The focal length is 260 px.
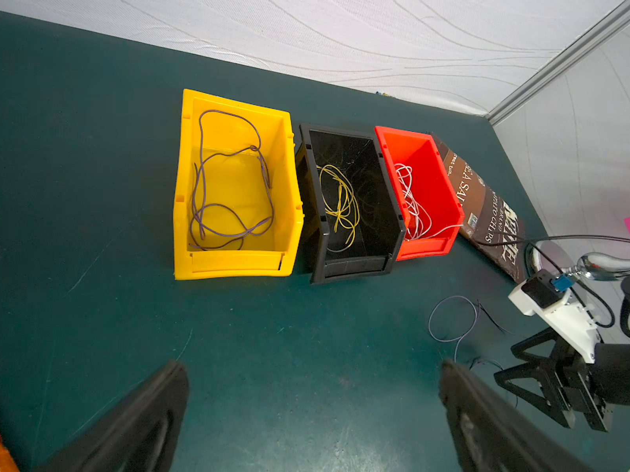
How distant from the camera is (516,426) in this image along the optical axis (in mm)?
66

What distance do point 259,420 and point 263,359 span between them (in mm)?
52

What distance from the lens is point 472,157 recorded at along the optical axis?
621 millimetres

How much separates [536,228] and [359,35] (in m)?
0.569

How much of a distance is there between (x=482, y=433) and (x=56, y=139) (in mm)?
409

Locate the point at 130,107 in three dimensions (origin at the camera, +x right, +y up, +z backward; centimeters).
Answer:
(-23.0, 15.0, -32.3)

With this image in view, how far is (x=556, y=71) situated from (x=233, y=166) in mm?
789

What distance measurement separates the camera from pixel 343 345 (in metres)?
0.328

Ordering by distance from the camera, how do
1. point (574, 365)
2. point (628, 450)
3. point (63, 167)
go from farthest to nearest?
point (628, 450), point (574, 365), point (63, 167)

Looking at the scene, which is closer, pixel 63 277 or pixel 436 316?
pixel 63 277

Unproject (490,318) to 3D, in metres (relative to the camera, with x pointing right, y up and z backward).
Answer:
(0.294, -0.129, -0.450)

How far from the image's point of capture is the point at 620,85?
21.60 inches

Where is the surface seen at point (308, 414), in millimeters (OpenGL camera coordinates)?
(-7, -177, -286)

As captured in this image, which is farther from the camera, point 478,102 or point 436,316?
point 478,102

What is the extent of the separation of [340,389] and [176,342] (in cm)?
18.4

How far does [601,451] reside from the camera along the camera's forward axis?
0.445 metres

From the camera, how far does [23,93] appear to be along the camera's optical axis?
11.02 inches

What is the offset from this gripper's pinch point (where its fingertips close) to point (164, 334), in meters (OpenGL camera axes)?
(-0.146, -0.042, -0.162)

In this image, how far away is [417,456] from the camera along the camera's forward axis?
31.9cm

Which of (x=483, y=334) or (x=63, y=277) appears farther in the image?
(x=483, y=334)

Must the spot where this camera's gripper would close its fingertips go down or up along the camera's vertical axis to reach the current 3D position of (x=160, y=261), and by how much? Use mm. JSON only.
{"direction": "up", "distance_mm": 23}

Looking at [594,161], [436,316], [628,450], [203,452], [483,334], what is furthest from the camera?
[594,161]

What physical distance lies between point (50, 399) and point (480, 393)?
0.303 meters

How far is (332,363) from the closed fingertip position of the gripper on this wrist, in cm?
23.8

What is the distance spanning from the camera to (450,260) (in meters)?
0.463

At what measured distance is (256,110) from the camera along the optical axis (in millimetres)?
303

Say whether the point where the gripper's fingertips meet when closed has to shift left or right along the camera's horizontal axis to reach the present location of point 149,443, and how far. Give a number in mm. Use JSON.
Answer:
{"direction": "left", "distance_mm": 50}
